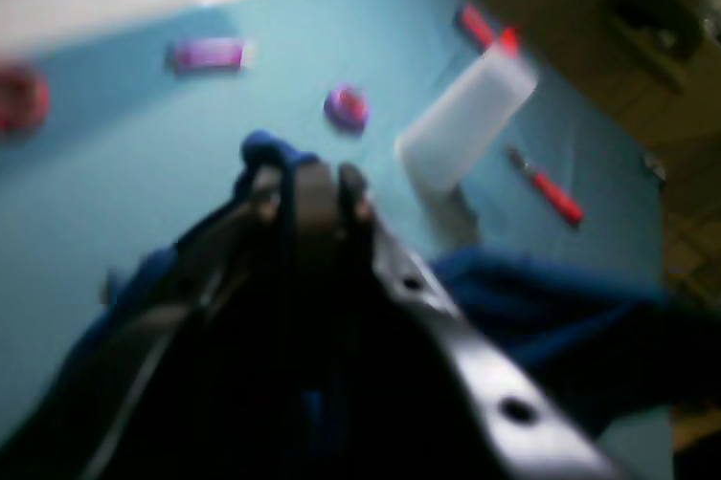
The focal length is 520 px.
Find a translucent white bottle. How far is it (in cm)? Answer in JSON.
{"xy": [442, 143], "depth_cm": 54.5}
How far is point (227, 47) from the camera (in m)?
0.519
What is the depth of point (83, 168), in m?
0.359
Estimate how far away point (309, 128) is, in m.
0.509
